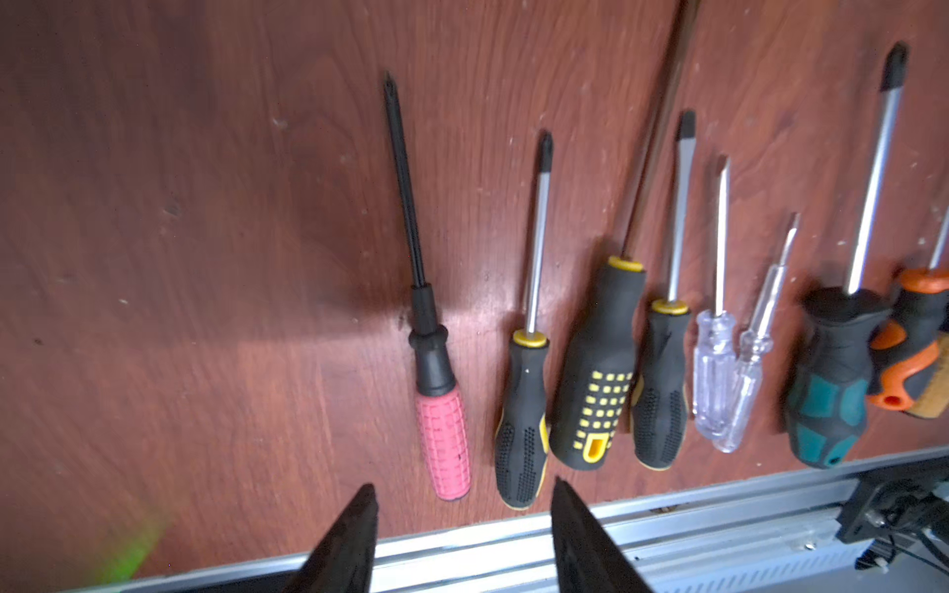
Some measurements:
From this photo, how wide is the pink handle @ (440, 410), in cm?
I'd say 1.9 cm.
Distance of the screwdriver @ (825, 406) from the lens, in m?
Around 0.181 m.
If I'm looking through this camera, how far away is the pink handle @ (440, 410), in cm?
Approximately 14.0 cm.
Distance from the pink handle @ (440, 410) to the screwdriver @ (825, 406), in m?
0.211 m or so.
